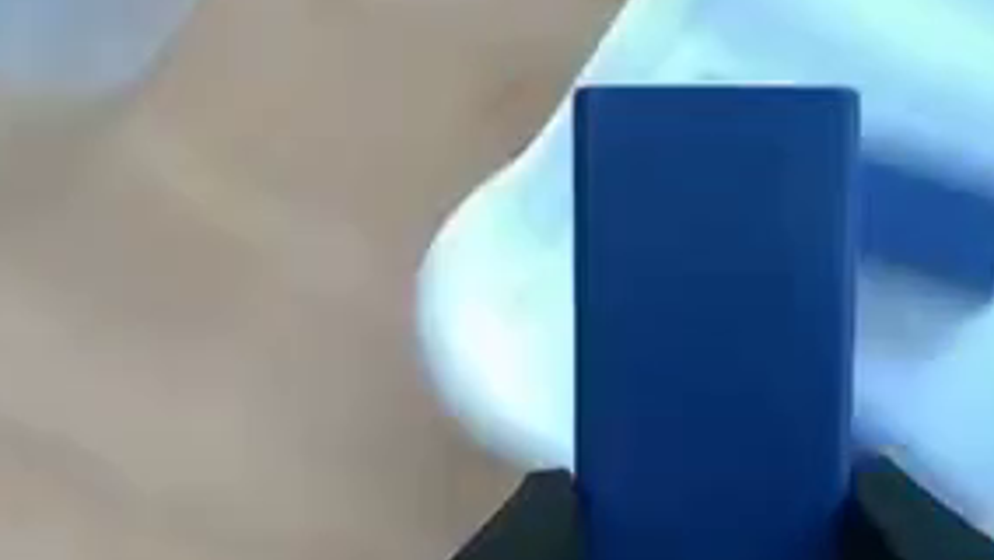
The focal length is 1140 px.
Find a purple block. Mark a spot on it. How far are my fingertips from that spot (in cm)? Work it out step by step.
Where the fingertips would meet: pixel (700, 514), depth ≈ 10.9 cm
Purple block: pixel (712, 477), depth ≈ 9.4 cm
Ahead = object depth − fingertip depth = 9.4 − 10.9 = -1.5 cm
Right of the fingertips ≈ 0.0 cm
Down from the fingertips ≈ -0.5 cm
Distance = √(ahead² + right² + down²) = √((-1.5)² + 0.0² + (-0.5)²) = 1.6 cm
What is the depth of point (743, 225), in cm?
9.2
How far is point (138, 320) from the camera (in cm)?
24.4
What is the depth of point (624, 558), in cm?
9.6
